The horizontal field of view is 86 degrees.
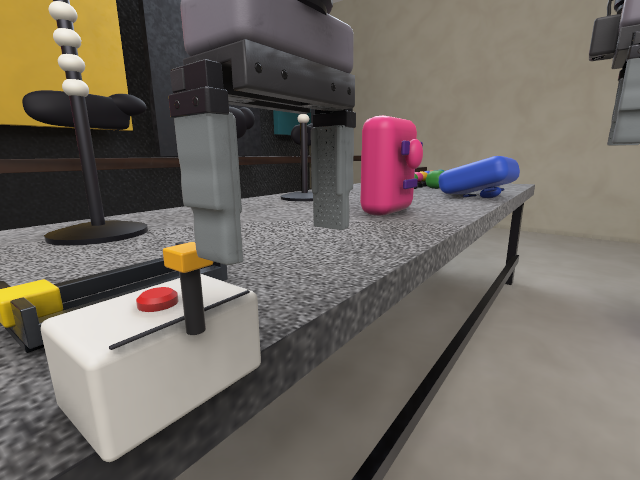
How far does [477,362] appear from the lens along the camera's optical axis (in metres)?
1.700

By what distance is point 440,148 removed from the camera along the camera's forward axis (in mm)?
5006

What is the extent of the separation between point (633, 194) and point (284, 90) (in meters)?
5.118

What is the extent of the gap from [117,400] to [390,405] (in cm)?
136.4

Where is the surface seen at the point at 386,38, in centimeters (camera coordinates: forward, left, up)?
(516.5, -100.4, 304.3)

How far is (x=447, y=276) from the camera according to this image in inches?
113.98

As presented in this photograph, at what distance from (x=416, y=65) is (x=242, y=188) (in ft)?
10.137

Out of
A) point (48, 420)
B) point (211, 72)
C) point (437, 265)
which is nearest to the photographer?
point (211, 72)

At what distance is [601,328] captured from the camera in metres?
2.021

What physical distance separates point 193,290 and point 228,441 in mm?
1207

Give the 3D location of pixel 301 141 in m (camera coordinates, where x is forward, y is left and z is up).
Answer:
(1.755, 0.095, 0.505)

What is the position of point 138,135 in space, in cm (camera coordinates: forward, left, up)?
(358.7, 190.3, 109.6)

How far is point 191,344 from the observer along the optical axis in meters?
0.297

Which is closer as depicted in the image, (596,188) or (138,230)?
(138,230)

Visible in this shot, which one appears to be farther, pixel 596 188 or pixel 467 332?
pixel 596 188

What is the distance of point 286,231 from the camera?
3.428 ft

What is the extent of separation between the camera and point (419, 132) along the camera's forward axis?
5144 millimetres

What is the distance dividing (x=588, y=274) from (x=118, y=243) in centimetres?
348.1

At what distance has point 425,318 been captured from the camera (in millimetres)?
2158

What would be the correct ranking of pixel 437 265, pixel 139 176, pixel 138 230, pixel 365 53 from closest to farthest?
pixel 437 265, pixel 138 230, pixel 139 176, pixel 365 53

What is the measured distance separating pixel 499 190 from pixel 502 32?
3720 mm

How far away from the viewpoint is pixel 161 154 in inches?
142.02

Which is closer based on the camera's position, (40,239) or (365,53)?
(40,239)
